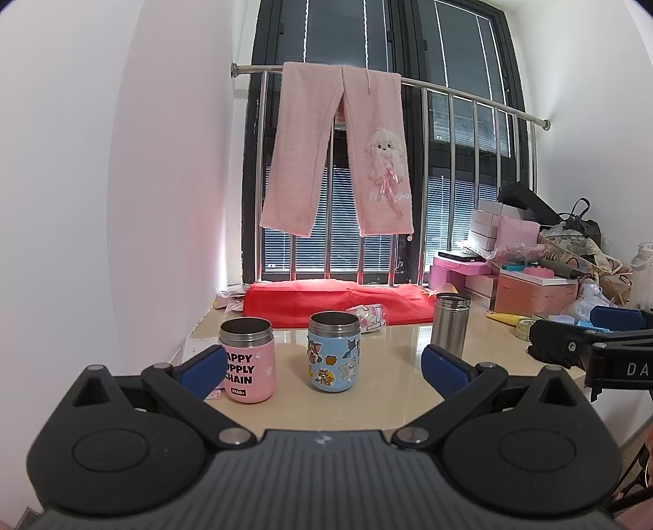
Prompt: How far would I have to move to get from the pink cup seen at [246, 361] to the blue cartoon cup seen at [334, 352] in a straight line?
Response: Just about 126 mm.

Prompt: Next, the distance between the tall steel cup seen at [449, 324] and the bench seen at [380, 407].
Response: 178 mm

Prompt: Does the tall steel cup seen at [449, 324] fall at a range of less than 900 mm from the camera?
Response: Yes.

